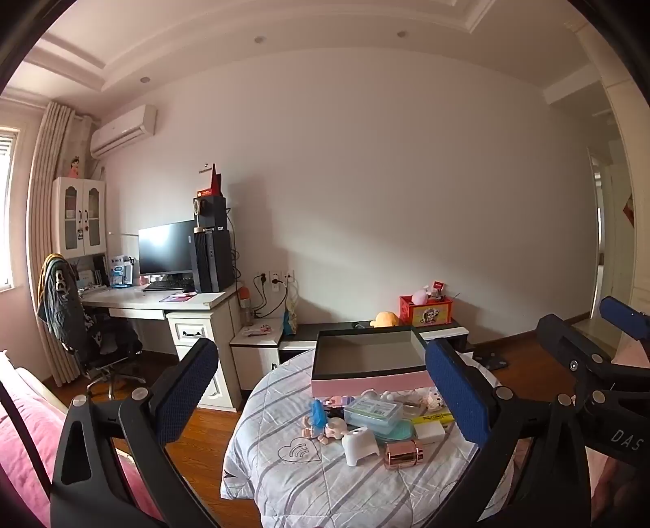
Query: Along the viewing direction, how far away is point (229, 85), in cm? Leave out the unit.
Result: 153.3
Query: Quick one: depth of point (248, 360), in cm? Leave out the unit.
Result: 139.0
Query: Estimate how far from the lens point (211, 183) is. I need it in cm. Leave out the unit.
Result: 137.5
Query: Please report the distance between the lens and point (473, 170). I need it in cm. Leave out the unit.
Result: 157.5
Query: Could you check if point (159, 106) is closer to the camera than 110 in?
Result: yes
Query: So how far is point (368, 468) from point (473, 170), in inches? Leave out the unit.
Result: 79.3
